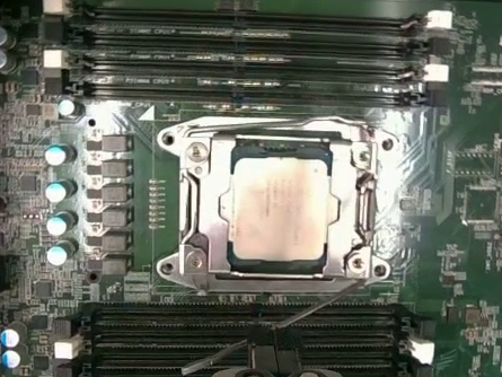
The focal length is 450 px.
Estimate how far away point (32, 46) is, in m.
0.184
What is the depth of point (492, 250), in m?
0.205
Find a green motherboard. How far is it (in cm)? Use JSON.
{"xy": [90, 70], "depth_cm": 18.2}
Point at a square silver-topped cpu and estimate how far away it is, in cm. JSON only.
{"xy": [278, 192], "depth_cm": 18.8}
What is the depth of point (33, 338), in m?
0.197
